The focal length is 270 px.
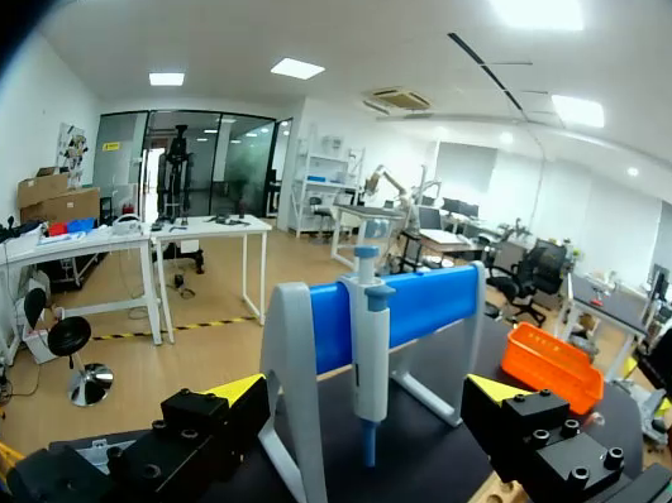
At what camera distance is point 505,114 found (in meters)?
2.968

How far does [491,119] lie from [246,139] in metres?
4.632

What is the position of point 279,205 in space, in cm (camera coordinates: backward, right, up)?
(-515.2, -111.9, 91.3)

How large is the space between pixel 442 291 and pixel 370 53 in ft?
10.140

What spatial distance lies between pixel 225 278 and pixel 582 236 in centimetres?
550.4

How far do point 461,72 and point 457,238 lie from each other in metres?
1.915

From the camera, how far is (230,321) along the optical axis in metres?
1.890

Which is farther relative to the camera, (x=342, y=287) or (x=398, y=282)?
(x=398, y=282)

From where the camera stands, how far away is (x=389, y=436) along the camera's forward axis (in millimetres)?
334

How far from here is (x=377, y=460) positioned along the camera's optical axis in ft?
0.949

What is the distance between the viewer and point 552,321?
2.510 meters

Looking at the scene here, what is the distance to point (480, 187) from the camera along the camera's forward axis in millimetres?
5083

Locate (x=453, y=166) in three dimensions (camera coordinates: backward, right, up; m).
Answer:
(-5.605, 2.660, 2.051)

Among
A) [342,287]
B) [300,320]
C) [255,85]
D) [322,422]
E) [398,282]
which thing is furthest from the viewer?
[255,85]

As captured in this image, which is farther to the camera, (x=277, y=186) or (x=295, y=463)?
(x=277, y=186)

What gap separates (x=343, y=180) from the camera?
4957 mm

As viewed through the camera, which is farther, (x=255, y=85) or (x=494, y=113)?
(x=255, y=85)

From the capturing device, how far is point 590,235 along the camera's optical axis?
3.111 meters

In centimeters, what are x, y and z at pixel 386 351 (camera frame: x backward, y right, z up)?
(-18.7, 3.7, -7.5)

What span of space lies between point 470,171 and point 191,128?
5.940 m

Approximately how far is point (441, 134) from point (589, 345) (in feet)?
16.254

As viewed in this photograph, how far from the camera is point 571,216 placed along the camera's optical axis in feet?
11.245

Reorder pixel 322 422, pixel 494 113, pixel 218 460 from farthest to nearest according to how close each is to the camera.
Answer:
pixel 494 113, pixel 322 422, pixel 218 460
